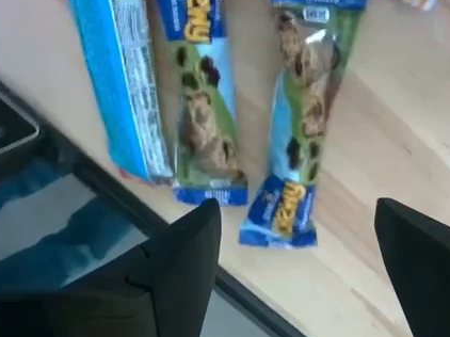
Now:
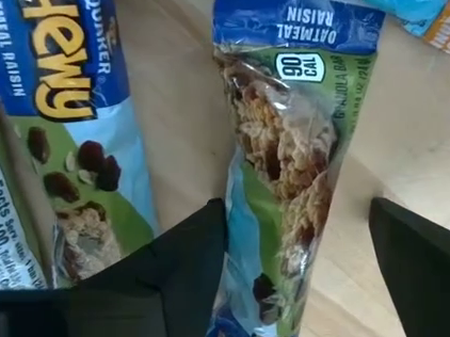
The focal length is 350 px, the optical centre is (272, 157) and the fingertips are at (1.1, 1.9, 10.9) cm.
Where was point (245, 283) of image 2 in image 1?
[281, 146]
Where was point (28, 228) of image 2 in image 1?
[163, 118]
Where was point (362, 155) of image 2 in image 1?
[363, 76]
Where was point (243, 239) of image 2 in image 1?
[282, 121]
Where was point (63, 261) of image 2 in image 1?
[184, 131]
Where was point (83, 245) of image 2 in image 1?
[197, 118]
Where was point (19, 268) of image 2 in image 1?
[157, 142]
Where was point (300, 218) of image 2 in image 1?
[313, 99]
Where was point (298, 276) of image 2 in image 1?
[312, 138]
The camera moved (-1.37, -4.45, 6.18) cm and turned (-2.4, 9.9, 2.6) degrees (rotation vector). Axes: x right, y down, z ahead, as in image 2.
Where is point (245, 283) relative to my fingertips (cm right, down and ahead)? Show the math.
Match in image 1: (281, 146)
Lens distortion: small
With the camera's turn undone = (281, 146) rotated by (2.4, -9.9, -2.6) degrees = (219, 132)
Parallax in y = 132 - 283 = -151 px
Pixels from centre = 132 - 157 = -25 px
Depth = (focal length * move down - pixels from centre * move ahead) / parallax = (350 * (-4.45) - (-25) * 6.18) / (-151) = (-1557.5 - (-154.5)) / (-151) = -1403 / (-151) = 9.3 cm
Right of the camera = (x - centre x) * depth / focal length = (245 - 272) * 9.3 / 350 = -0.7 cm
Down from the camera = (y - centre y) * depth / focal length = (283 - 157) * 9.3 / 350 = 3.3 cm
Offset = (right, down, depth) - fingertips = (-0.7, 3.3, 9.3) - (1.1, 1.9, 10.9) = (-1.8, 1.4, -1.6) cm
Between the fingers? yes
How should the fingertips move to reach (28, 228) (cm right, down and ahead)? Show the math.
Match in image 1: (163, 118)
Lens distortion: small
With the camera's turn undone = (163, 118) rotated by (2.4, -9.9, -2.6) degrees = (89, 106)
Parallax in y = 106 - 228 = -122 px
Pixels from centre = 106 - 157 = -51 px
Depth = (focal length * move down - pixels from centre * move ahead) / parallax = (350 * (-4.45) - (-51) * 6.18) / (-122) = (-1557.5 - (-315.18)) / (-122) = -1242.32 / (-122) = 10.2 cm
Right of the camera = (x - centre x) * depth / focal length = (28 - 272) * 10.2 / 350 = -7.1 cm
Down from the camera = (y - centre y) * depth / focal length = (228 - 157) * 10.2 / 350 = 2.1 cm
Offset = (right, down, depth) - fingertips = (-7.1, 2.1, 10.2) - (1.1, 1.9, 10.9) = (-8.2, 0.2, -0.7) cm
Between the fingers? no
